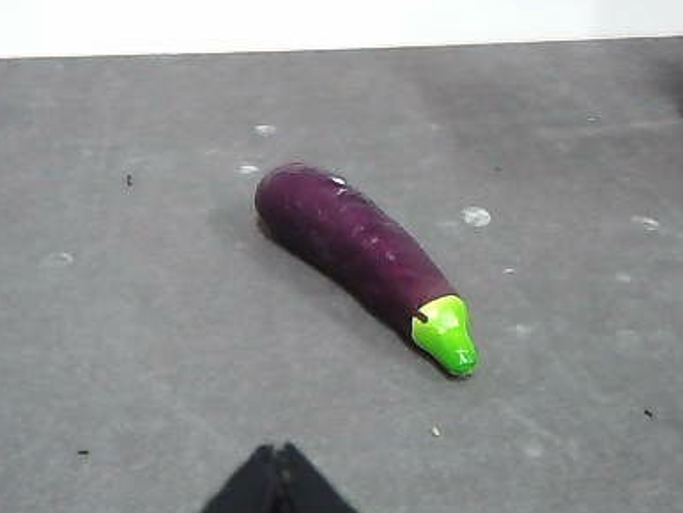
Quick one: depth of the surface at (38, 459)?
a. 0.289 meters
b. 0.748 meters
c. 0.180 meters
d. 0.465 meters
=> a. 0.289 meters
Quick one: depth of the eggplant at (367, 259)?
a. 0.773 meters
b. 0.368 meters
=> b. 0.368 meters
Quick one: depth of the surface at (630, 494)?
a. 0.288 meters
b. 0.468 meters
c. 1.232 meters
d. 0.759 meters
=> a. 0.288 meters
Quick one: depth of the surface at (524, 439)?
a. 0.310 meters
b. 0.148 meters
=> a. 0.310 meters
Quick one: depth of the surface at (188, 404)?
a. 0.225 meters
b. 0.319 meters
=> b. 0.319 meters
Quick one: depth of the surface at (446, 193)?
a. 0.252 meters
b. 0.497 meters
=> b. 0.497 meters
